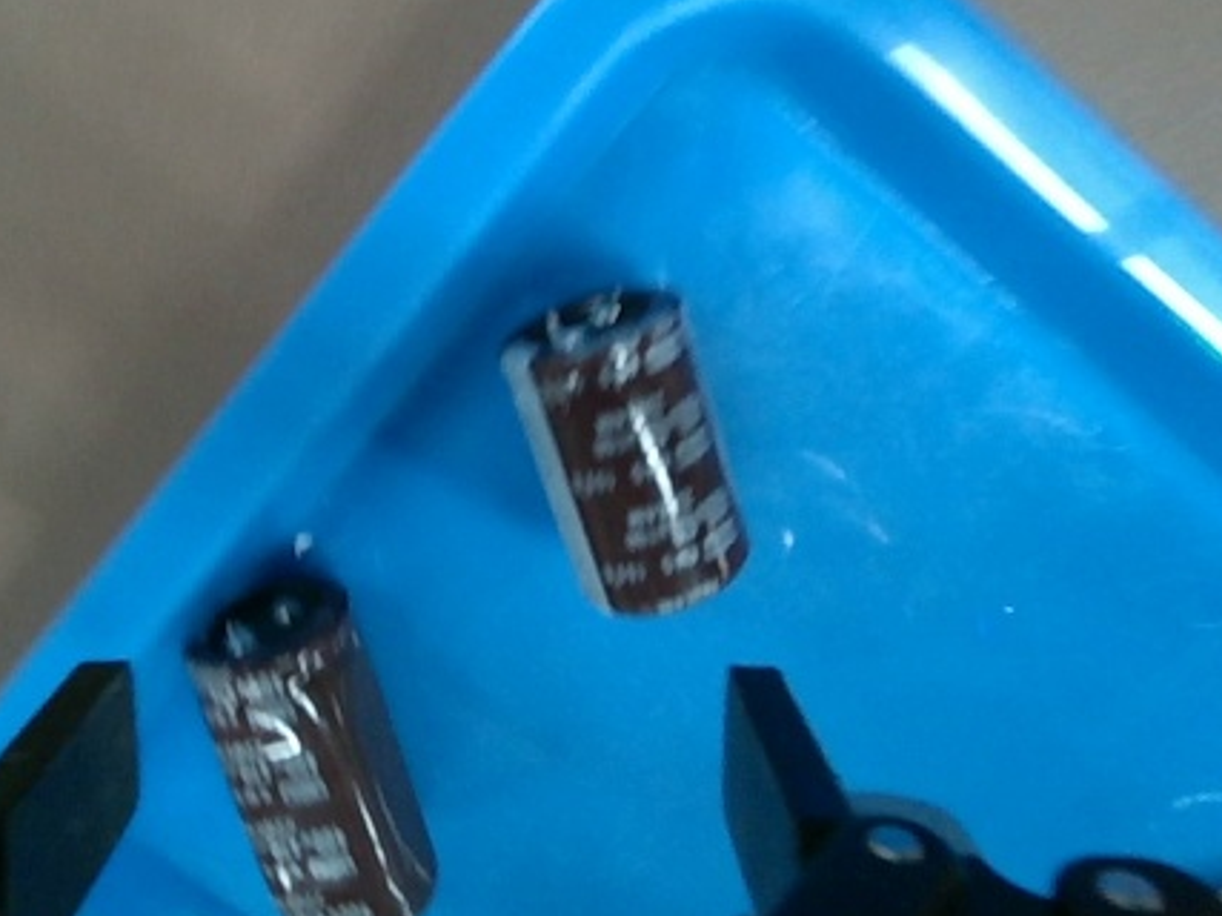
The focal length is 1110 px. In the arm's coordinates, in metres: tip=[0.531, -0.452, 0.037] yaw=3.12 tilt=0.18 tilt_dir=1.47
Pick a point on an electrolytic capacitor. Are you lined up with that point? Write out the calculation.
Electrolytic capacitor: at (599, 373)
Where the gripper would land: (445, 592)
Error right in the image ≈ 0.026 m
Error up in the image ≈ 0.053 m
Image right, in the arm's axes = (cos(yaw), sin(yaw)) = (cos(3.12), sin(3.12)) = (-1.000, 0.022)
Image up, in the arm's axes = (-sin(yaw), cos(yaw)) = (-0.022, -1.000)
Move = error right × image right + error up × image up = 0.026 × (-1.000, 0.022) + 0.053 × (-0.022, -1.000) = (-0.027, -0.052) m
Goal = tip + move = (0.531, -0.452) + (-0.027, -0.052) = (0.504, -0.504) m
Length of the move = √((-0.027)² + (-0.052)²) = 0.059 m
Lined up (within 0.02 m)? 0.059 ≥ 0.02, so no
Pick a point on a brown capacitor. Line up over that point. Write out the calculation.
Brown capacitor: at (281, 674)
Where the gripper would land: (445, 592)
Error right in the image ≈ -0.025 m
Error up in the image ≈ -0.001 m
Image right, in the arm's axes = (cos(yaw), sin(yaw)) = (cos(3.12), sin(3.12)) = (-1.000, 0.022)
Image up, in the arm's axes = (-sin(yaw), cos(yaw)) = (-0.022, -1.000)
Move = error right × image right + error up × image up = -0.025 × (-1.000, 0.022) + (-0.001) × (-0.022, -1.000) = (0.025, 0.000) m
Goal = tip + move = (0.531, -0.452) + (0.025, 0.000) = (0.556, -0.452) m
Length of the move = √(0.025² + 0.000²) = 0.025 m
Lined up to begin with (within 0.02 m)? 0.025 ≥ 0.02, so no
